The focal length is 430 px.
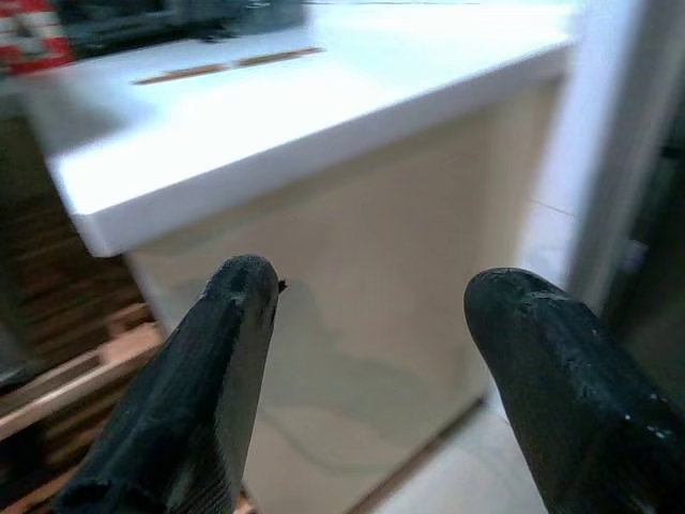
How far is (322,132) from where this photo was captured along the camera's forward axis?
1.148 feet

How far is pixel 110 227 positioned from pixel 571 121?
57.2cm

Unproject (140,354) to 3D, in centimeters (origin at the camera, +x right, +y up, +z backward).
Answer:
(-18.7, -9.5, -40.0)

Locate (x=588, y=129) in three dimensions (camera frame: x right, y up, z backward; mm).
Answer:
(332, 167, -586)

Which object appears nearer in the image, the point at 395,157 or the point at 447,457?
the point at 395,157

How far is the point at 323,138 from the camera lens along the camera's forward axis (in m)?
0.352

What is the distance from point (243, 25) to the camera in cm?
89.1

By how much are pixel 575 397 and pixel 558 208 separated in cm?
69.0

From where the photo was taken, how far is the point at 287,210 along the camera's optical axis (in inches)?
14.51

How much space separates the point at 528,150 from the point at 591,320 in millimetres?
553

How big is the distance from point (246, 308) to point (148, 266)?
267 millimetres

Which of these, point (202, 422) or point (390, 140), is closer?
point (202, 422)

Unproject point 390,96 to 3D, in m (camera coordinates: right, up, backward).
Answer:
(0.043, 0.143, -0.400)

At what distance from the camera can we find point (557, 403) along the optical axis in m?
0.066

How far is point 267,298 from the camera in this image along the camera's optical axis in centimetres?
9.6

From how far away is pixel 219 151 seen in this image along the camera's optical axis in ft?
1.096

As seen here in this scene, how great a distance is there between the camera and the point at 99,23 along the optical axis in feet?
2.799

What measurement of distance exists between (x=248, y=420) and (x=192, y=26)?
0.990 metres

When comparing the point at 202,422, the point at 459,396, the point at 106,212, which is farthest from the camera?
the point at 459,396

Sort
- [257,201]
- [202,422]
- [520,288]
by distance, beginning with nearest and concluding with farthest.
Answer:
[202,422] < [520,288] < [257,201]

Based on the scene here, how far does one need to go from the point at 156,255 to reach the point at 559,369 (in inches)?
11.82

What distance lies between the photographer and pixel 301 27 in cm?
87.9

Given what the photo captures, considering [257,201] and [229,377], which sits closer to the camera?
[229,377]
